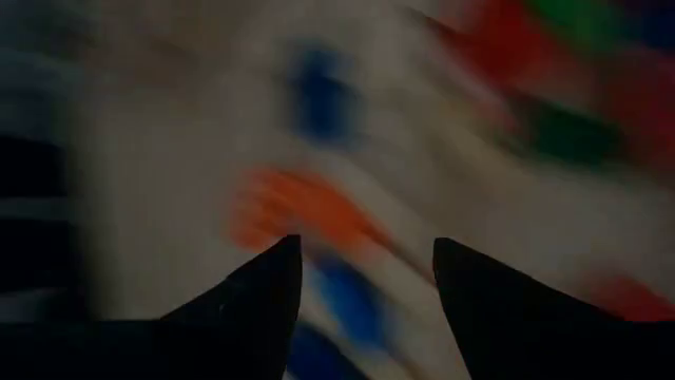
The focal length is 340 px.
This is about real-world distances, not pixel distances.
The vector from the spot at pixel x=287, y=270 to the spot at pixel x=368, y=271 has a length of 17 centimeters.
The distance from the camera to the spot at pixel x=300, y=210 comes out to 25 centimeters.
Measured from the camera, the spot at pixel x=368, y=271 is 24 centimeters away.
Measured from the camera, the spot at pixel x=379, y=239 is 24 centimeters away.
By my estimate, the spot at pixel x=276, y=23 is 26 centimeters from the camera.
